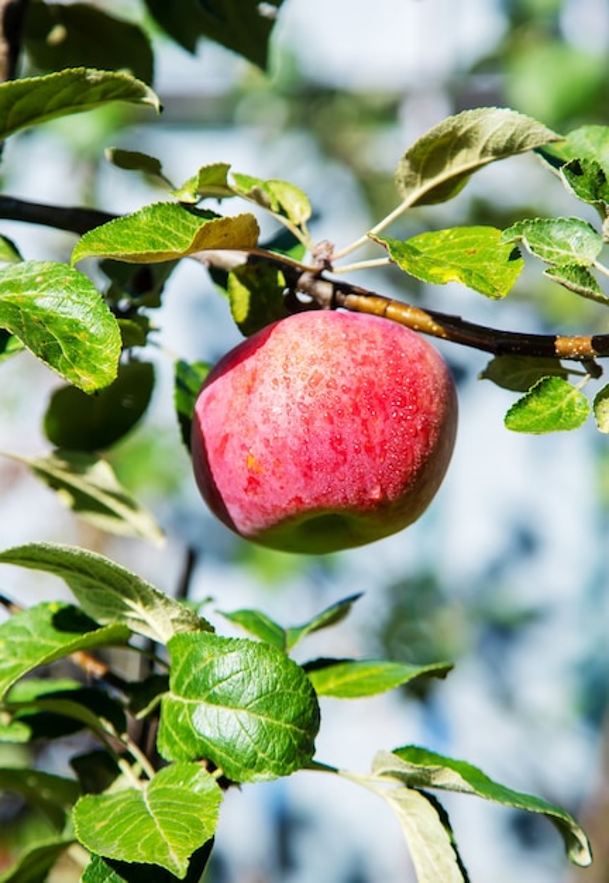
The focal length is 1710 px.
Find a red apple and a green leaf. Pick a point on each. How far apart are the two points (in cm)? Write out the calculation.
Red apple: pixel (324, 432), depth: about 48.3 cm
Green leaf: pixel (481, 786), depth: about 46.4 cm
Offset across the image: about 10.5 cm
Depth offset = 48.3 - 46.4 = 1.9 cm
Straight-line distance = sqrt(offset across the image^2 + depth offset^2) = sqrt(10.5^2 + 1.9^2) = 10.7 cm
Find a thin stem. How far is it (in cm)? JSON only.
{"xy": [374, 230], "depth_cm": 46.7}
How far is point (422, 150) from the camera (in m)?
0.498
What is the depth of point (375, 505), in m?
0.492
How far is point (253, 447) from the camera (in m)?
0.489
